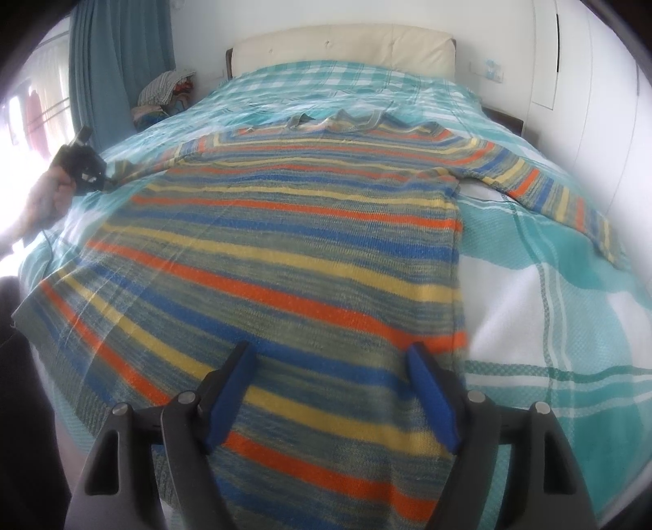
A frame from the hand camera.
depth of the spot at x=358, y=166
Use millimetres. 238 millimetres.
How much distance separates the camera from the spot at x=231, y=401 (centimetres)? 7.5 centimetres.
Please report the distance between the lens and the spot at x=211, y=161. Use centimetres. 28.5 centimetres.
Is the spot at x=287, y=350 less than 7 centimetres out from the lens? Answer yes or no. No.
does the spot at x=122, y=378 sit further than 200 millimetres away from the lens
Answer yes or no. No.
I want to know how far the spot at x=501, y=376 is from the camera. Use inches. 3.6 inches.
